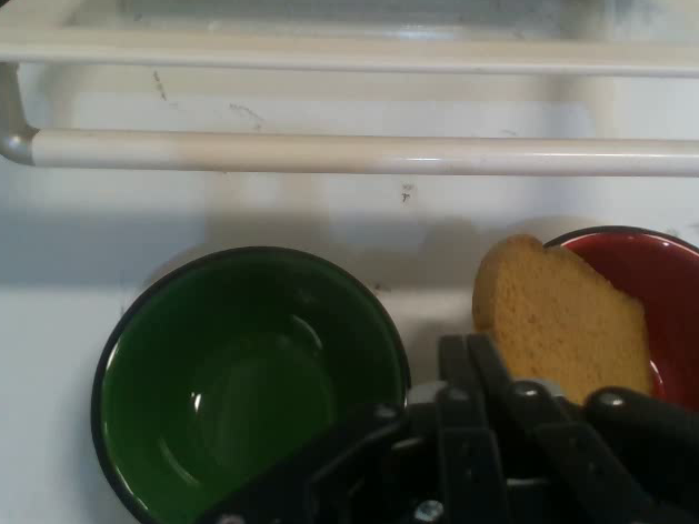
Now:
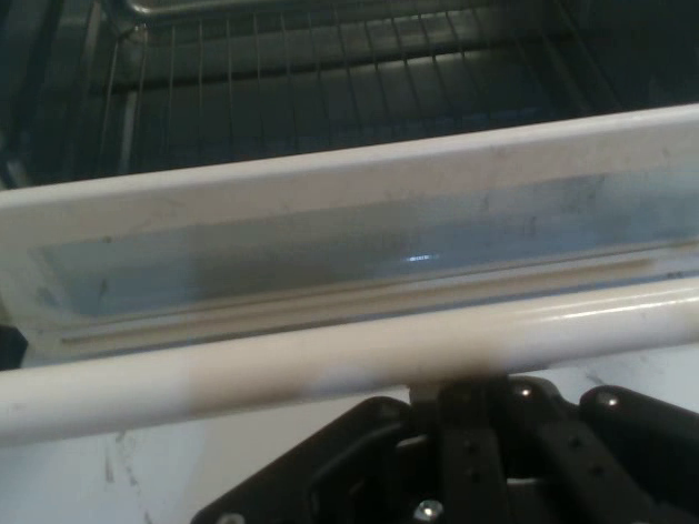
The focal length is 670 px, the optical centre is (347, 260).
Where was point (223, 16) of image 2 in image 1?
out of view
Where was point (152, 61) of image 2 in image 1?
out of view
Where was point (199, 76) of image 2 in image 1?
out of view
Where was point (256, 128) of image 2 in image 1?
out of view
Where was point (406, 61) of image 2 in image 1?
out of view
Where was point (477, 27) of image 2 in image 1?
out of view
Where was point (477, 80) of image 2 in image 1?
out of view
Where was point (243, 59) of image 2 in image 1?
out of view
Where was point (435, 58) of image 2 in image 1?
out of view
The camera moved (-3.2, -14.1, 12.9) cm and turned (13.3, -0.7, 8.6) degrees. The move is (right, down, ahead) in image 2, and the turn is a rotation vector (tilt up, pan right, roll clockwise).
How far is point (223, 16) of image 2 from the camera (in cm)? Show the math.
In image 1: out of view, so can't triangulate
Depth by eye ≈ 66.3 cm
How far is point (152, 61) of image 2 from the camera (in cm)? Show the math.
In image 1: out of view, so can't triangulate
Depth by eye ≈ 62.3 cm
